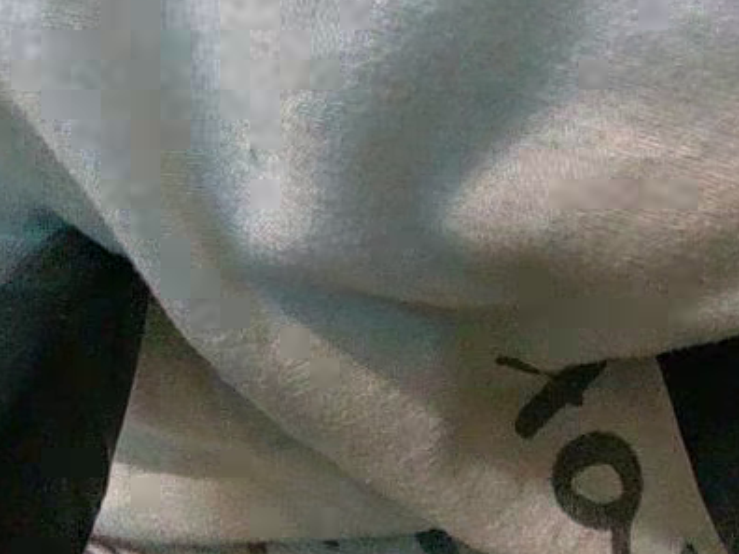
<question>Need to know if the spot at pixel (x=613, y=254) is further from the camera than the spot at pixel (x=167, y=459). Answer in JSON.</question>
<answer>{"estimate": false}</answer>
<question>Work out which of the spot at pixel (x=75, y=532) and the spot at pixel (x=159, y=401) is closer to the camera. Answer in JSON.</question>
<answer>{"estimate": "spot at pixel (x=75, y=532)"}</answer>
<question>The spot at pixel (x=613, y=254) is how far from the spot at pixel (x=167, y=459) (cm)? A rough figure will do. Answer in JSON.</question>
<answer>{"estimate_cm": 8}</answer>
<question>Guess how far the spot at pixel (x=305, y=400) is from the lens. Measure in cm. A rough figure will do. Answer in JSON.</question>
<answer>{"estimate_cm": 8}</answer>
